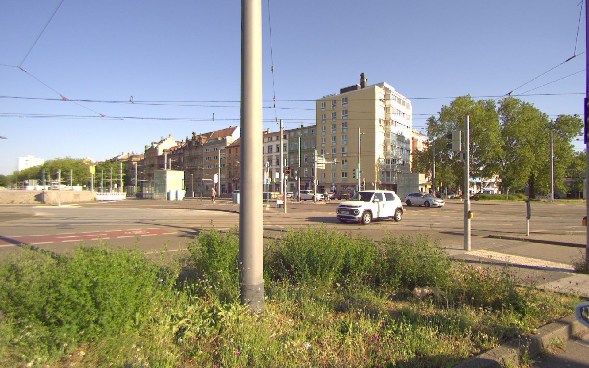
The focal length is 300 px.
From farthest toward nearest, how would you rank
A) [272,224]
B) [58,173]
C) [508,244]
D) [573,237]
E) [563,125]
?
[563,125] > [58,173] > [272,224] > [573,237] > [508,244]

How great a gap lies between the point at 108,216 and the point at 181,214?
3665 millimetres

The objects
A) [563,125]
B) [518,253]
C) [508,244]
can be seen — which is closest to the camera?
[518,253]

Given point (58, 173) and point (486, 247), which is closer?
point (486, 247)

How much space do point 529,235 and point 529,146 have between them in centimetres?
5947

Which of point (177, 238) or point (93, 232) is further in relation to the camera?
point (93, 232)

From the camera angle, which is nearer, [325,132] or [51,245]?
[51,245]

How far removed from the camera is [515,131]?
58.7 meters

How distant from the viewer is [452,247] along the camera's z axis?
8.17 meters

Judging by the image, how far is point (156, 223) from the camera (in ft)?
42.7

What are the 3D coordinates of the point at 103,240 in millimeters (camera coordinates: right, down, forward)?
(-5656, 1536, 8824)

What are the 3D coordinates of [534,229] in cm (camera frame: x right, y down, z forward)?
(922, 161, 1173)

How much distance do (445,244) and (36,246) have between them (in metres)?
10.9

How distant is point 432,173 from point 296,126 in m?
34.6

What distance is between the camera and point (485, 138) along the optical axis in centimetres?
5959

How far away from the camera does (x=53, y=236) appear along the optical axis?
920 cm

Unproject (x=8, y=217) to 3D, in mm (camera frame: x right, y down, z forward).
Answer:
(-14372, 1522, 15062)

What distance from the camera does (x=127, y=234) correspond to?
32.1 ft

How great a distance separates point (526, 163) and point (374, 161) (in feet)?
89.6

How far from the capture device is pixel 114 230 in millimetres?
10649

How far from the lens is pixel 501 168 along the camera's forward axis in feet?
167

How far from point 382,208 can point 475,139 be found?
169 feet

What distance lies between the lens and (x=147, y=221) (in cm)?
1367
